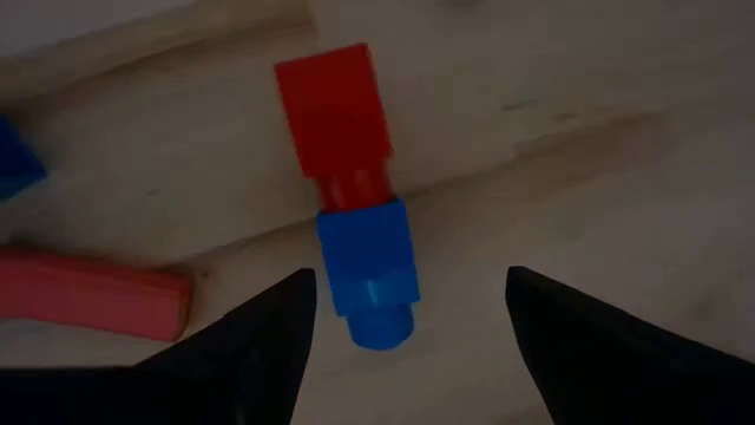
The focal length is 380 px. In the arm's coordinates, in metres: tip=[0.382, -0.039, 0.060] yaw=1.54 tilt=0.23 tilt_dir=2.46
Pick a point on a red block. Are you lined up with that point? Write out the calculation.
Red block: at (69, 291)
Spot straight below the gripper: (397, 257)
Gap right in the image ~ -0.124 m
Gap up in the image ~ -0.016 m
Image right, in the arm's axes = (cos(yaw), sin(yaw)) = (cos(1.54), sin(1.54)) = (0.031, 1.000)
Image up, in the arm's axes = (-sin(yaw), cos(yaw)) = (-1.000, 0.031)
Move = gap right * image right + gap up * image up = -0.124 * (0.031, 1.000) + (-0.016) * (-1.000, 0.031) = (0.012, -0.124) m
New position = tip + move = (0.382, -0.039) + (0.012, -0.124) = (0.394, -0.163) m
Length of the move = sqrt(0.012**2 + (-0.124)**2) = 0.125 m
Lined up (within 0.02 m)? 0.125 >= 0.02, so no
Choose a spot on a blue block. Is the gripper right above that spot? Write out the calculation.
Blue block: at (366, 236)
Spot straight below the gripper: (397, 257)
Gap right in the image ~ -0.011 m
Gap up in the image ~ 0.008 m
Image right, in the arm's axes = (cos(yaw), sin(yaw)) = (cos(1.54), sin(1.54)) = (0.031, 1.000)
Image up, in the arm's axes = (-sin(yaw), cos(yaw)) = (-1.000, 0.031)
Move = gap right * image right + gap up * image up = -0.011 * (0.031, 1.000) + 0.008 * (-1.000, 0.031) = (-0.008, -0.011) m
New position = tip + move = (0.382, -0.039) + (-0.008, -0.011) = (0.374, -0.050) m
Length of the move = sqrt((-0.008)**2 + (-0.011)**2) = 0.014 m
Lined up (within 0.02 m)? 0.014 < 0.02, so yes
